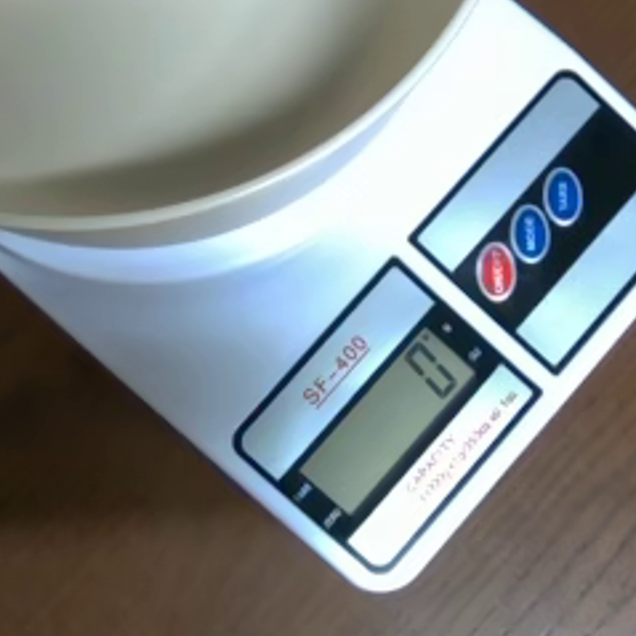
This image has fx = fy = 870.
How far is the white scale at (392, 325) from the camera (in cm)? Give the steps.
Actual size: about 15.2 cm
Edges: (168, 421), (529, 16)
Size in the image = sqrt((529 - 168)^2 + (421 - 16)^2) = 543 px
Distance = focal length * actual size / size in the image = 870 * 15.2 / 543 = 24.4 cm
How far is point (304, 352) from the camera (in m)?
0.23
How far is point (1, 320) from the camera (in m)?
0.25
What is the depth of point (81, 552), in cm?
24.7
